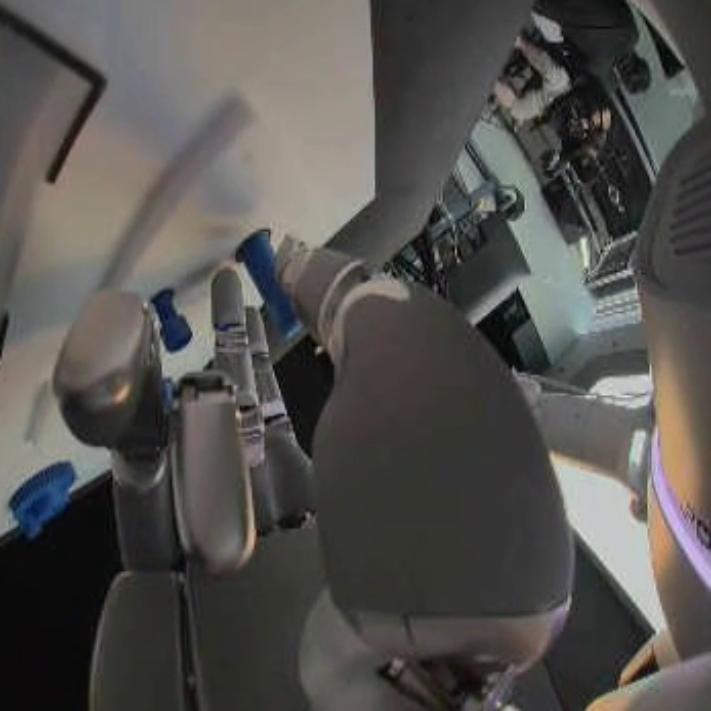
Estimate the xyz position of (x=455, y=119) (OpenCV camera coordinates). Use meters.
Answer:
(0.090, -0.162, 0.200)

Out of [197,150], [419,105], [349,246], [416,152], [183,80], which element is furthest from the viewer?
[349,246]

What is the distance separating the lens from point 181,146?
62 millimetres

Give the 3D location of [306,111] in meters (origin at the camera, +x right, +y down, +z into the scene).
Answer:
(-0.017, -0.076, 0.091)

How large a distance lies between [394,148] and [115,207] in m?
0.180

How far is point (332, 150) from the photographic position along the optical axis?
0.413 ft

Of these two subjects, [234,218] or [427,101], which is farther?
[427,101]

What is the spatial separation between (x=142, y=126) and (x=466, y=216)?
5.270 feet

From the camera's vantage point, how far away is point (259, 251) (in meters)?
0.125

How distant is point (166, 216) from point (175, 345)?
4.5 centimetres

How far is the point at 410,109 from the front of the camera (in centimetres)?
14.7

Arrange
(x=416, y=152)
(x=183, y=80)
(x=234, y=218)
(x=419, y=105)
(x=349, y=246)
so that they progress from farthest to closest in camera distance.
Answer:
(x=349, y=246) → (x=416, y=152) → (x=419, y=105) → (x=234, y=218) → (x=183, y=80)

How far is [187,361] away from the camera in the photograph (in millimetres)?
196

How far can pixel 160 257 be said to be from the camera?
86mm

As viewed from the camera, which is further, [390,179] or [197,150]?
[390,179]

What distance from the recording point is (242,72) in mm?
59

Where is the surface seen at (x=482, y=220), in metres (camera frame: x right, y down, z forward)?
(0.715, -0.599, 1.400)

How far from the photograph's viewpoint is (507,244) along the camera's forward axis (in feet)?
4.425

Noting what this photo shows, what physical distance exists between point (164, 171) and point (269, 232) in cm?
7.5

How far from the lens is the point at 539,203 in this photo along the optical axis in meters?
2.456

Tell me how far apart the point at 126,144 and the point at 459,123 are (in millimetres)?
262

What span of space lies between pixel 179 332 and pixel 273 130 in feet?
0.248

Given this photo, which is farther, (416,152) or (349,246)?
(349,246)
